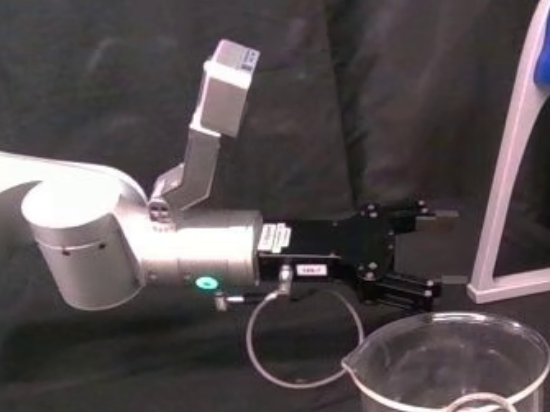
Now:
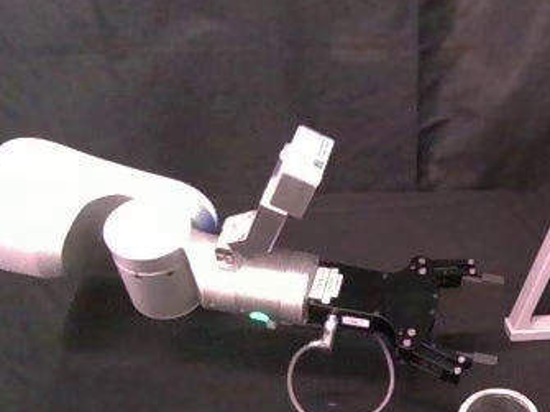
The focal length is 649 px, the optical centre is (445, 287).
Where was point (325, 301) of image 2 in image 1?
[276, 251]
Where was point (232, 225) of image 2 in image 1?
[163, 180]
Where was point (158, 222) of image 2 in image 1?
[82, 192]
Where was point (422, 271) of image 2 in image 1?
[373, 215]
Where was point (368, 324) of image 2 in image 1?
[325, 270]
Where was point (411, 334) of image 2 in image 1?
[372, 267]
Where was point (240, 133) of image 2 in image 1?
hidden
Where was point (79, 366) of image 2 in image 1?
[10, 396]
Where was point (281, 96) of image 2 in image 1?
hidden
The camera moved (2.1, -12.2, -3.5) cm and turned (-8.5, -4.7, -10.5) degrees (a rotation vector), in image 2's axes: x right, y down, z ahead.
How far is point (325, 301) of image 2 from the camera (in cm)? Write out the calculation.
Match in image 1: (276, 251)
Lens distortion: small
Without the rotation = (276, 251) rotated by (8.5, 4.7, 10.5) degrees = (347, 129)
Disparity in y = 129 − 301 = -172 px
Pixels from centre = 129 − 287 = -158 px
Depth = (focal length × move down − pixels from centre × move ahead) / disparity = (649 × (-12.2) − (-158) × (-3.5)) / (-172) = (-7917.8 − 553) / (-172) = -8470.8 / (-172) = 49.2 cm
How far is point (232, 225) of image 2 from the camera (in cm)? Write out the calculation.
Match in image 1: (163, 180)
Lens distortion: small
Without the rotation = (163, 180) rotated by (8.5, 4.7, 10.5) degrees = (247, 37)
Disparity in y = 37 − 225 = -188 px
Pixels from centre = 37 − 287 = -250 px
Depth = (focal length × move down − pixels from centre × move ahead) / disparity = (649 × (-12.2) − (-250) × (-3.5)) / (-188) = (-7917.8 − 875) / (-188) = -8792.8 / (-188) = 46.8 cm
